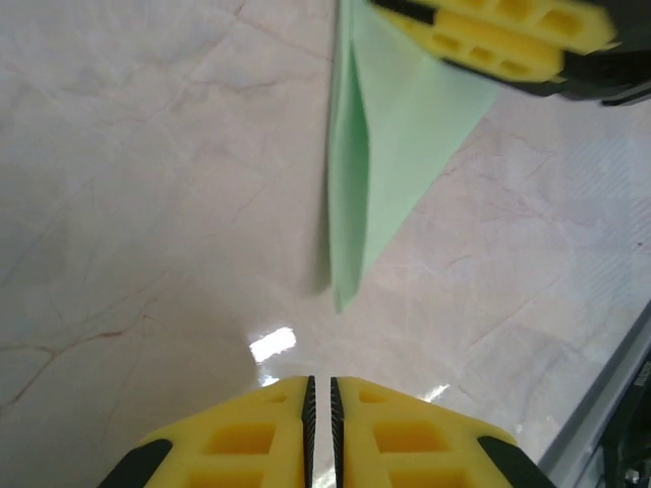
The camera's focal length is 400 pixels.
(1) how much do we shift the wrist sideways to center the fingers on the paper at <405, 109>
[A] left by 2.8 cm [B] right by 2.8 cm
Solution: [B]
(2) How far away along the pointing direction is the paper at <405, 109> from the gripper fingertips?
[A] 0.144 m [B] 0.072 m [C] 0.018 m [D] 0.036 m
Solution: [B]
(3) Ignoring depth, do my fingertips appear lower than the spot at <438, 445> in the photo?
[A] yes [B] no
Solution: [B]
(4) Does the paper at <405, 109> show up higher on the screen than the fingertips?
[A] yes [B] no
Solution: [A]
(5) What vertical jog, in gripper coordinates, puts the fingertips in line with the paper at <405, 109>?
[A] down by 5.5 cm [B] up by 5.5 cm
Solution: [B]
